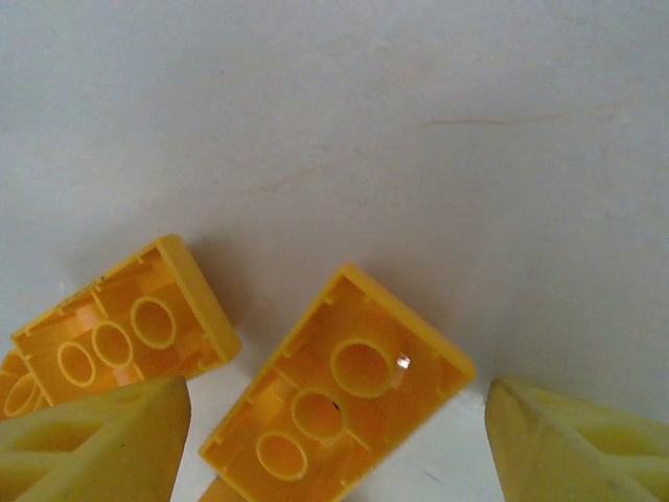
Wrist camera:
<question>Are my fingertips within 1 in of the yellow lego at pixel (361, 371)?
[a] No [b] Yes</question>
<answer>b</answer>
